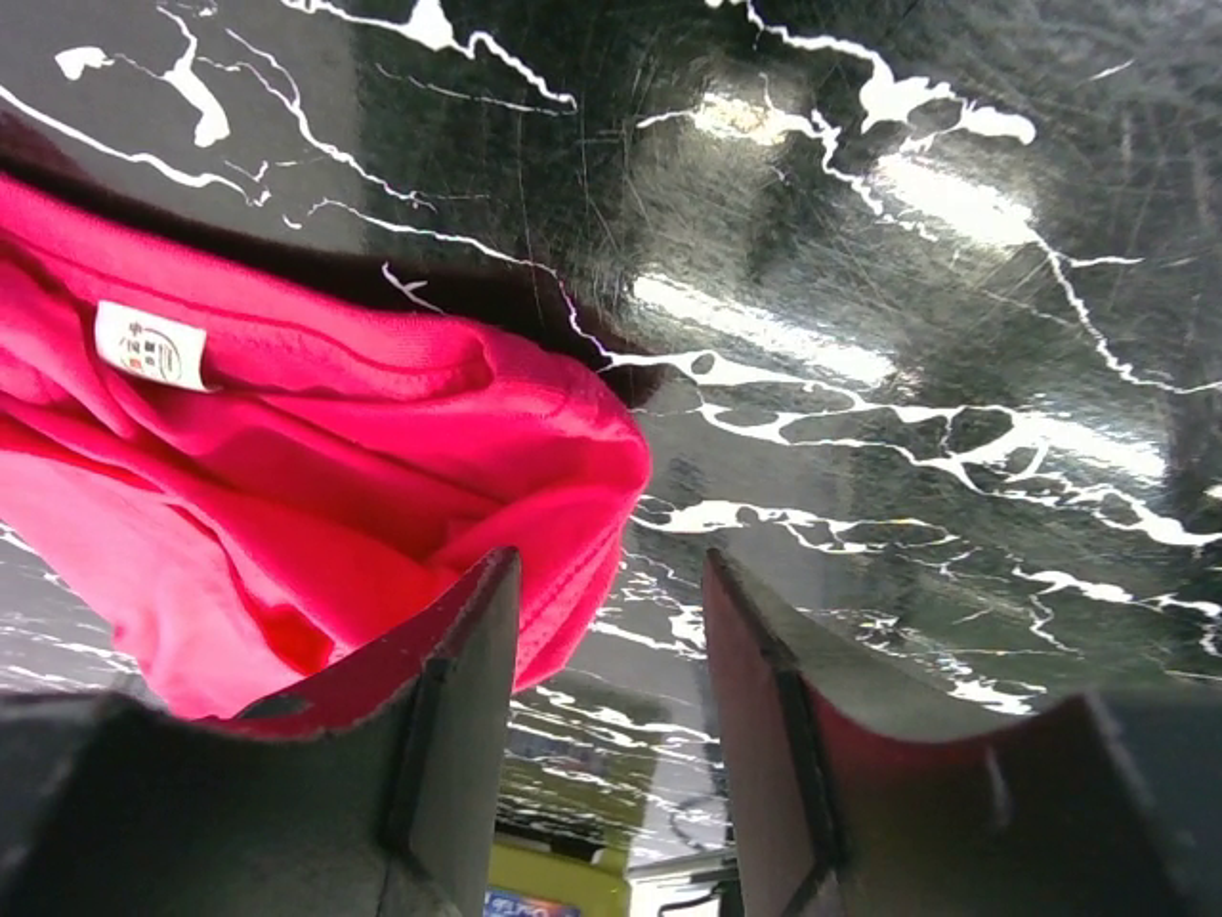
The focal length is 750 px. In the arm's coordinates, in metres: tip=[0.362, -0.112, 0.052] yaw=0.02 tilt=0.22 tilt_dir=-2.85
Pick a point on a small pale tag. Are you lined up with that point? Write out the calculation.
Small pale tag: pixel (146, 344)
Where the gripper would land: (637, 449)
Error right in the image ≈ -0.120 m
Error up in the image ≈ 0.007 m
Image right, in the arm's axes = (cos(yaw), sin(yaw)) = (cos(0.02), sin(0.02)) = (1.000, 0.020)
Image up, in the arm's axes = (-sin(yaw), cos(yaw)) = (-0.020, 1.000)
Move = error right × image right + error up × image up = -0.120 × (1.000, 0.020) + 0.007 × (-0.020, 1.000) = (-0.120, 0.005) m
Goal = tip + move = (0.362, -0.112) + (-0.120, 0.005) = (0.242, -0.107) m
Length of the move = √((-0.120)² + 0.005²) = 0.120 m
Lined up (within 0.02 m)? 0.120 ≥ 0.02, so no
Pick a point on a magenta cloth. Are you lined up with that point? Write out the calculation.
Magenta cloth: pixel (252, 526)
Where the gripper would land: (637, 449)
Error right in the image ≈ -0.099 m
Error up in the image ≈ -0.035 m
Image right, in the arm's axes = (cos(yaw), sin(yaw)) = (cos(0.02), sin(0.02)) = (1.000, 0.020)
Image up, in the arm's axes = (-sin(yaw), cos(yaw)) = (-0.020, 1.000)
Move = error right × image right + error up × image up = -0.099 × (1.000, 0.020) + (-0.035) × (-0.020, 1.000) = (-0.098, -0.037) m
Goal = tip + move = (0.362, -0.112) + (-0.098, -0.037) = (0.264, -0.149) m
Length of the move = √((-0.098)² + (-0.037)²) = 0.105 m
Lined up (within 0.02 m)? 0.105 ≥ 0.02, so no
